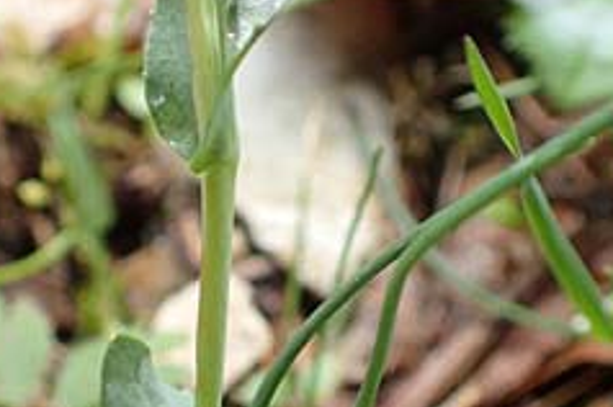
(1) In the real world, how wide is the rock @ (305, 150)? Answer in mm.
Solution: Roughly 24 millimeters.
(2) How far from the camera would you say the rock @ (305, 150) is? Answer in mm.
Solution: Roughly 399 millimeters.
